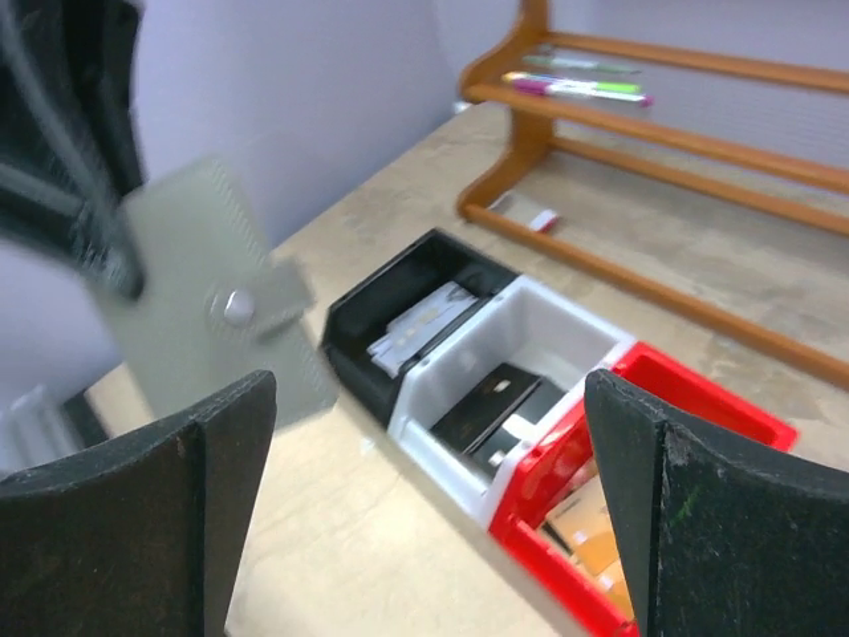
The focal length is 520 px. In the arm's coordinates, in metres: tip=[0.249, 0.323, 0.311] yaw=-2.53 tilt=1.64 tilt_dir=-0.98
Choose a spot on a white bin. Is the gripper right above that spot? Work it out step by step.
White bin: pixel (528, 328)
Going straight down, the gripper lands at: (533, 630)
Offset right in the picture ≈ 0.031 m
Offset up in the picture ≈ 0.248 m
Picture right, in the arm's axes = (cos(yaw), sin(yaw)) = (cos(-2.53), sin(-2.53)) = (-0.819, -0.574)
Picture up, in the arm's axes = (-sin(yaw), cos(yaw)) = (0.574, -0.819)
Move = offset right * picture right + offset up * picture up = 0.031 * (-0.819, -0.574) + 0.248 * (0.574, -0.819) = (0.117, -0.221) m
Target = tip + move = (0.249, 0.323) + (0.117, -0.221) = (0.366, 0.102) m
Distance to move = sqrt(0.117^2 + (-0.221)^2) = 0.250 m
Lined up (within 0.02 m)? 0.250 >= 0.02, so no
